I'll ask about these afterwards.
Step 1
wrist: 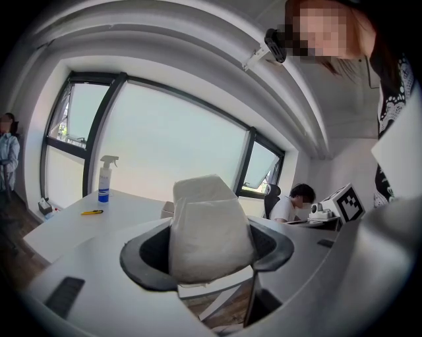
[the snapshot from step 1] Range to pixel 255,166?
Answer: Roughly 1.566 meters.
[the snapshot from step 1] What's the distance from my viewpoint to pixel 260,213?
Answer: Roughly 1.563 meters.
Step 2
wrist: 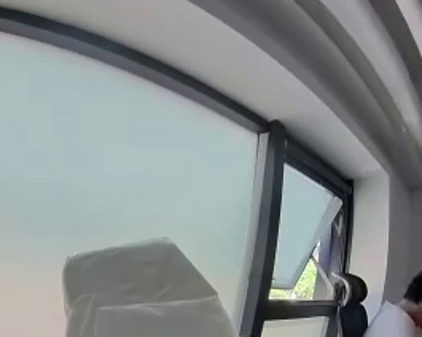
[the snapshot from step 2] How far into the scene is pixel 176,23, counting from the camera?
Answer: Roughly 0.736 meters.
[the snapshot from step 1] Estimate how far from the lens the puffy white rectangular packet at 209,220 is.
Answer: Roughly 0.086 meters.
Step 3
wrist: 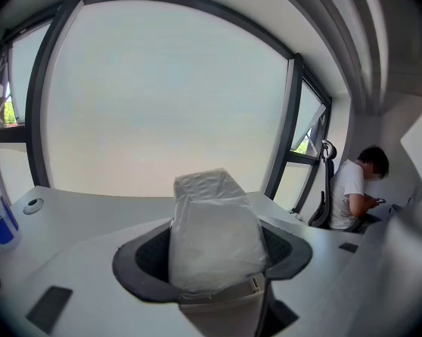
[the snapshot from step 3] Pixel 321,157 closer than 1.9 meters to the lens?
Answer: Yep.
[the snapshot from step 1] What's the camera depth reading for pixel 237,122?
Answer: Roughly 1.144 meters.
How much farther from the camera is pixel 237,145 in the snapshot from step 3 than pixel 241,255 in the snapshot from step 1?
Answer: 0.652 meters.
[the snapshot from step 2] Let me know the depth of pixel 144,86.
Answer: Roughly 0.929 meters.
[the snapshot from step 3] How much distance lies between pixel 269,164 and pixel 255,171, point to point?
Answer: Roughly 0.152 meters.
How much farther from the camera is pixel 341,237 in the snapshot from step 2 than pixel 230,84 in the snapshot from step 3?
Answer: 1.021 meters.
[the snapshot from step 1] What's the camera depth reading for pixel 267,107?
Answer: Roughly 0.939 meters.
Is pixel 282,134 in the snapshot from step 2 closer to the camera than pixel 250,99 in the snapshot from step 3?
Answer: Nope.
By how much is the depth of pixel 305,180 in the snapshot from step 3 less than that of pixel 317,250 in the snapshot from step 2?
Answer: 0.439 meters.
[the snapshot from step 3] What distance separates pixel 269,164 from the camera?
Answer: Roughly 0.896 meters.
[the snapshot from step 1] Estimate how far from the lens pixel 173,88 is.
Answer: Roughly 0.815 meters.
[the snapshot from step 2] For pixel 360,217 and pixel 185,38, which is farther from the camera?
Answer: Pixel 360,217.
